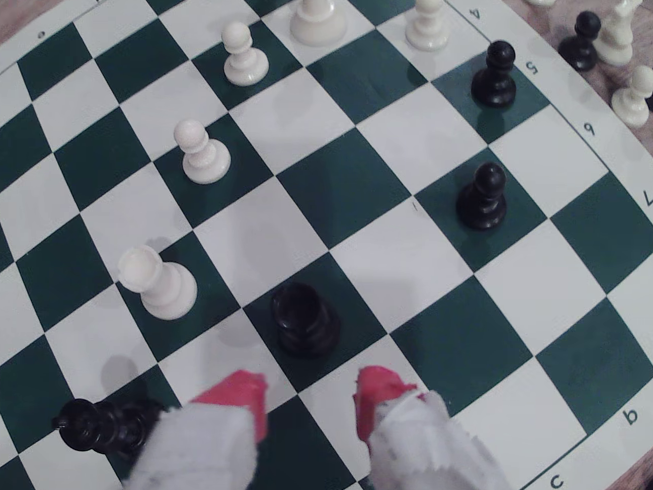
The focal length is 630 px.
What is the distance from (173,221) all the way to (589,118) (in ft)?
0.558

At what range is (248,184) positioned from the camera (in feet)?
0.761

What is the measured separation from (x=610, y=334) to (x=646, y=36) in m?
0.149

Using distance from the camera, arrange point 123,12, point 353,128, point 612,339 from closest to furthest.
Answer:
point 612,339, point 353,128, point 123,12

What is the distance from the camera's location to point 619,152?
222mm

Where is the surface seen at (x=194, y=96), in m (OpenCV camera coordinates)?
(-0.054, -0.062, 0.249)

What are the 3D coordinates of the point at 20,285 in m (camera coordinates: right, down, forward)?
(-0.124, 0.016, 0.228)

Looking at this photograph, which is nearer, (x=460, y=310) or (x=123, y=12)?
(x=460, y=310)

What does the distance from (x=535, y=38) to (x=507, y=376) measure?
14.5cm

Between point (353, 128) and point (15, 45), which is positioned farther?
point (15, 45)

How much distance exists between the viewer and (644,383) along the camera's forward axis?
19.1 cm

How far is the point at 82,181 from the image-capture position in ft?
0.789

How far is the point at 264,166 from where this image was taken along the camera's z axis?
23.4 cm

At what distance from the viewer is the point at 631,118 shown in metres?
0.224

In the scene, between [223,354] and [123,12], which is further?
[123,12]

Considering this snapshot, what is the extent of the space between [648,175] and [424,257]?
10.2 centimetres

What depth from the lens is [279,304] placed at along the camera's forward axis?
0.181m

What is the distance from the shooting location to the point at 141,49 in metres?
0.262

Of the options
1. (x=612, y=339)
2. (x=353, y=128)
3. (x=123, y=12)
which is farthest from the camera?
(x=123, y=12)

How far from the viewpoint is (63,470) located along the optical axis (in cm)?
20.1

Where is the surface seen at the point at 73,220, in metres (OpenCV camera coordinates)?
(-0.102, -0.011, 0.235)

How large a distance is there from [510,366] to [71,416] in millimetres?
140

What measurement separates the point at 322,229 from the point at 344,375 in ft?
0.173
